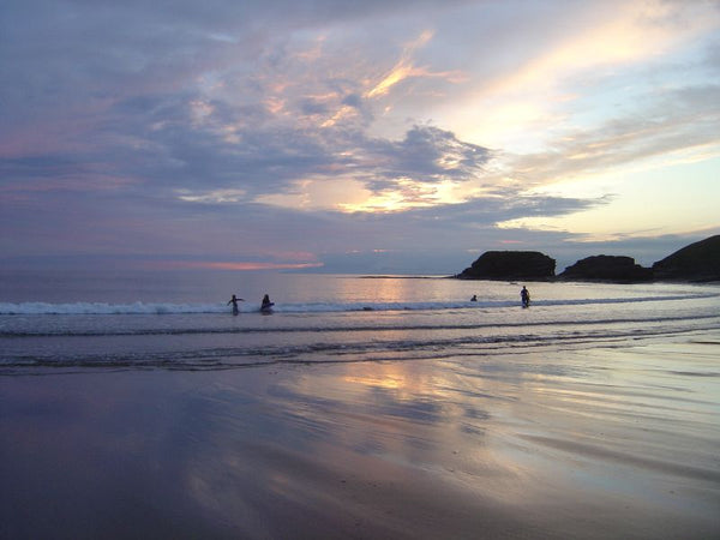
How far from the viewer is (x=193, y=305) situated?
1416 inches

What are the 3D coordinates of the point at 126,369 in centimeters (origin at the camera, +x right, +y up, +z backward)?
(-597, -253, -1220)

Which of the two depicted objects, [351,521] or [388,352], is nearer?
[351,521]

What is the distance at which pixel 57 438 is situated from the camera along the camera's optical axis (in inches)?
251

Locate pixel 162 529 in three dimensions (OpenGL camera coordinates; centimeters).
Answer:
(-164, -216, -396)

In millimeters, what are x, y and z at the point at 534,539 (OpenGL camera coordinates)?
(1365, -2106, -3730)

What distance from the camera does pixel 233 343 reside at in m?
18.3

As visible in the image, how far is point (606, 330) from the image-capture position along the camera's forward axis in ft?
79.4

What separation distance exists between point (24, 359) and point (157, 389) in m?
6.44

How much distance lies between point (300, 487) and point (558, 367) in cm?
1014

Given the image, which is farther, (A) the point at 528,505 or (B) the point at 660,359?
(B) the point at 660,359

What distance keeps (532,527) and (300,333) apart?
766 inches

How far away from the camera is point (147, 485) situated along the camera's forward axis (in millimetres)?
4871

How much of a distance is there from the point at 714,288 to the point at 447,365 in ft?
282

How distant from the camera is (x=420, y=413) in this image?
8016 mm

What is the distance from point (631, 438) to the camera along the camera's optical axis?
256 inches

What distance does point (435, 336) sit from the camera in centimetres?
2200

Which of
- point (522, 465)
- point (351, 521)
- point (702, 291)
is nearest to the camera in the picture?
point (351, 521)

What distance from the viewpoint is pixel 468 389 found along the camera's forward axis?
10133 millimetres

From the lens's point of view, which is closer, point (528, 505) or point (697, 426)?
point (528, 505)

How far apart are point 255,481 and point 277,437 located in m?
1.62

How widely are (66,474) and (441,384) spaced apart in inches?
293

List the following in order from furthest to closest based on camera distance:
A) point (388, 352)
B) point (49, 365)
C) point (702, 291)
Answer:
1. point (702, 291)
2. point (388, 352)
3. point (49, 365)
